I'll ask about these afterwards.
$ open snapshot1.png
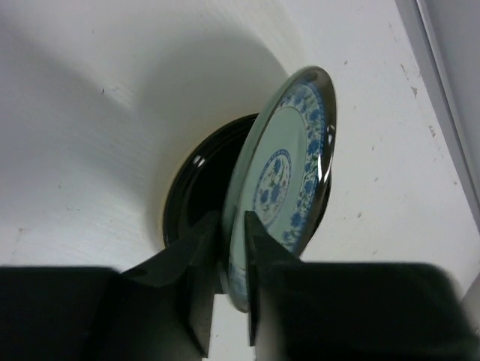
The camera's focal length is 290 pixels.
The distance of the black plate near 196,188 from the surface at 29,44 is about 11 cm.
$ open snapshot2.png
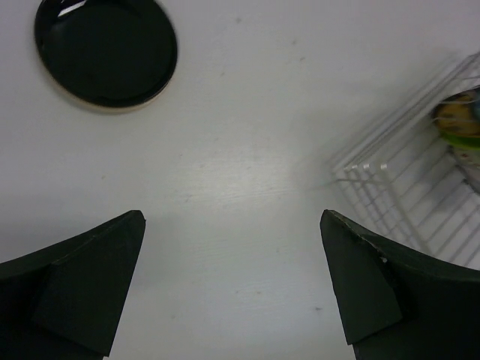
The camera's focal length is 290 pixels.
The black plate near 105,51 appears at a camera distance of 32 cm.
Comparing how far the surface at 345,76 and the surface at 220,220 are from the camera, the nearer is the surface at 220,220.
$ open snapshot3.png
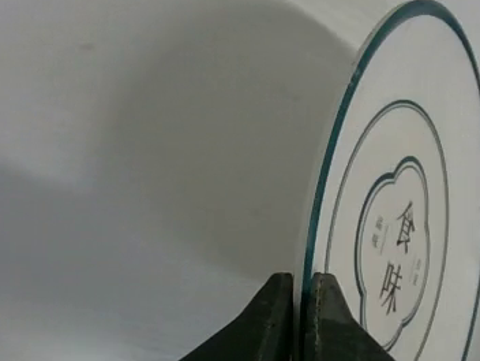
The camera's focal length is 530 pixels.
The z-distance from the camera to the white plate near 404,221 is 20 cm.
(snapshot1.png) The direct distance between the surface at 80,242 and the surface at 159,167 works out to 7 cm.
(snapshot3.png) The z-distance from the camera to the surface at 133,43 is 23 cm.
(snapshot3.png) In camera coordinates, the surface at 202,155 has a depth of 24 cm.
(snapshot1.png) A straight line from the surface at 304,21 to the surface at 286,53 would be 3 cm long.
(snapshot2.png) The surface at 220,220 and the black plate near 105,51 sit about 24 cm from each other.
